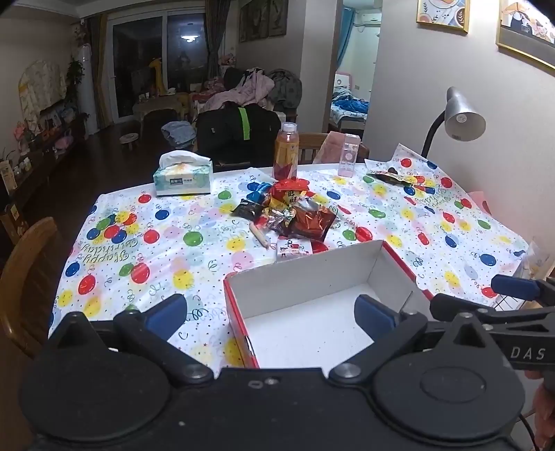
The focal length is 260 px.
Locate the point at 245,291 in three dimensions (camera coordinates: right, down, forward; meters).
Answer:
(-0.040, 0.081, 0.366)

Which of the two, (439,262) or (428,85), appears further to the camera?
(428,85)

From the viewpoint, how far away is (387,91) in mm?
1104

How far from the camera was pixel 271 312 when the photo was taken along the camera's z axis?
16.43 inches

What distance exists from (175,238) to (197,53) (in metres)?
4.788

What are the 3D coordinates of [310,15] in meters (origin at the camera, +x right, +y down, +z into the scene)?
(0.330, -1.899, 1.603)

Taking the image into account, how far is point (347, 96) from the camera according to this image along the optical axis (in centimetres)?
381.4

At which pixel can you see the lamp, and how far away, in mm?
[461,116], 546 mm

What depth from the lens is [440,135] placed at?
89.1 centimetres

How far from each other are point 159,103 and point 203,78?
1553mm

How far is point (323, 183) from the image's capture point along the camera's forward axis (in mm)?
784

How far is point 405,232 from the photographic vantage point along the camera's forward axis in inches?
23.98

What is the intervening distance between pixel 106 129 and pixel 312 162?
4.275m

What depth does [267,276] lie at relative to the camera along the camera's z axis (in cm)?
36.6

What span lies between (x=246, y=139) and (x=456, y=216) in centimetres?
172.9

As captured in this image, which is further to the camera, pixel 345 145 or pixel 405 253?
pixel 345 145

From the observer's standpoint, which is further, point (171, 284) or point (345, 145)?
point (345, 145)

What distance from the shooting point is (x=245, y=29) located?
3063mm
